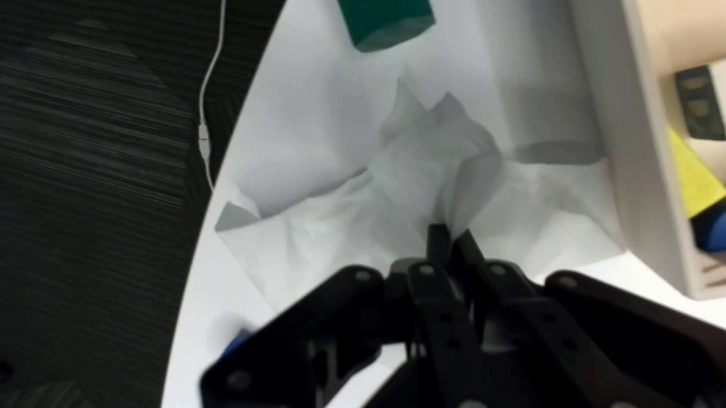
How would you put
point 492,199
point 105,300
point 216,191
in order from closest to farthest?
point 492,199, point 216,191, point 105,300

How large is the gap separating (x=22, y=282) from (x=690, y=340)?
1641 millimetres

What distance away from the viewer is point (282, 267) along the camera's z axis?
223 millimetres

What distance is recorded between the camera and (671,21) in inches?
7.14

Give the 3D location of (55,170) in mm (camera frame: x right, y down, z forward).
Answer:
(-860, -94, 1199)

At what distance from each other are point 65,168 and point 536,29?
4.410 ft

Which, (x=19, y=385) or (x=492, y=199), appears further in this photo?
(x=19, y=385)

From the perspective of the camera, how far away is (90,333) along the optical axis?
4.153 ft

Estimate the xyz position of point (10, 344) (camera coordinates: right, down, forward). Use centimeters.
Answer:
(-110.6, 44.2, 134.6)

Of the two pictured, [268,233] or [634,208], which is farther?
[268,233]

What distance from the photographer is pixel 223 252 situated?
0.254 metres

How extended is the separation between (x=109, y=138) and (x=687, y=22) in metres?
1.260

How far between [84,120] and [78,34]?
0.712 feet

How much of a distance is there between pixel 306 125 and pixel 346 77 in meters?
0.033

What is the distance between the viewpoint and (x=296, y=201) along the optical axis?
238mm

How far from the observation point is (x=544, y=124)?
0.201 m

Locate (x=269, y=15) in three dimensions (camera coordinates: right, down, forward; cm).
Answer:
(-21.4, -43.2, 98.2)

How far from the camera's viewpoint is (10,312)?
132.4 cm

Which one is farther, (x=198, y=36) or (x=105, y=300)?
(x=105, y=300)

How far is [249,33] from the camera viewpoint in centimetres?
99.9

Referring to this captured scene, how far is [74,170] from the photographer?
118.3 cm

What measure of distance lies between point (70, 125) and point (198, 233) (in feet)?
1.526

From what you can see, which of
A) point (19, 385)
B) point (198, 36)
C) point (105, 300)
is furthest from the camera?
point (19, 385)
